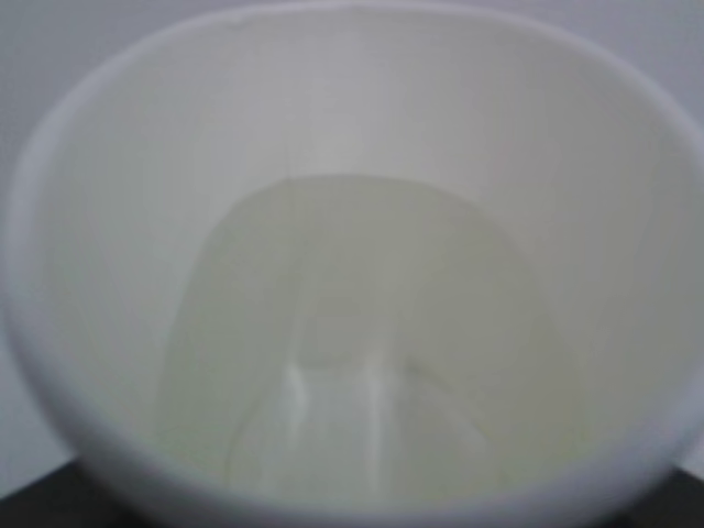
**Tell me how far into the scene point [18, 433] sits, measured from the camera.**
10.0 in

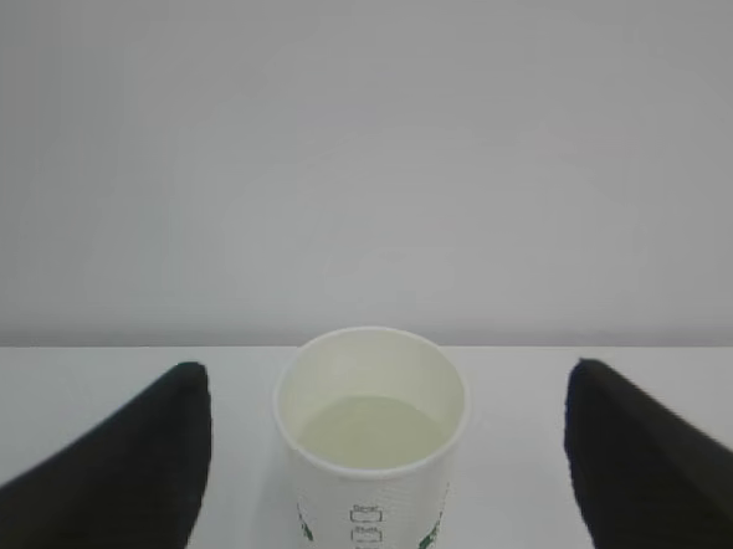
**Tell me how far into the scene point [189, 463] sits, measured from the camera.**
3.9 in

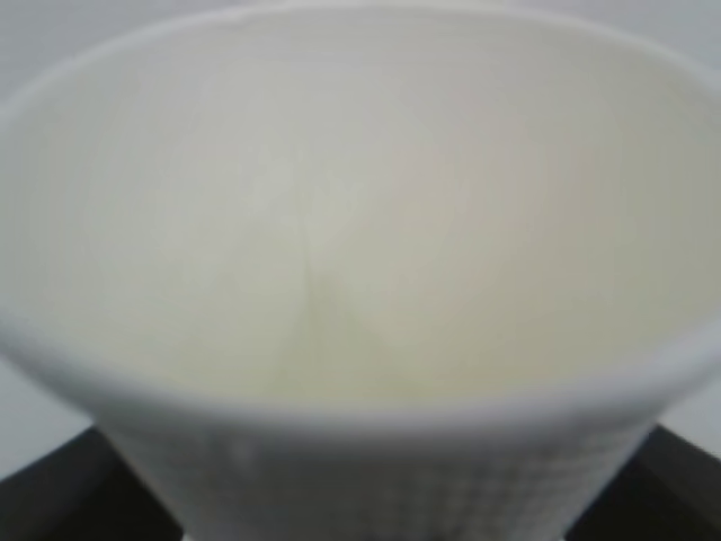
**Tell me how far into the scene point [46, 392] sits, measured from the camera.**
6.7 in

